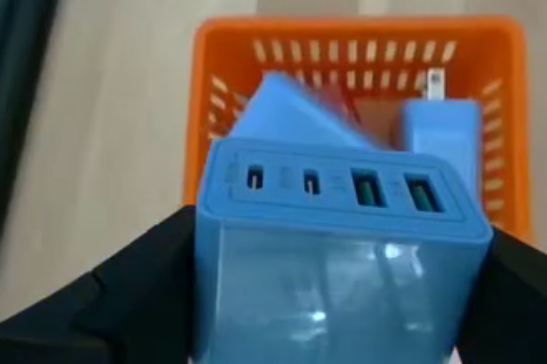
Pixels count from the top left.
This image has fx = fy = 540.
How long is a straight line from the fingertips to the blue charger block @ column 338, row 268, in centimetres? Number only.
2.9
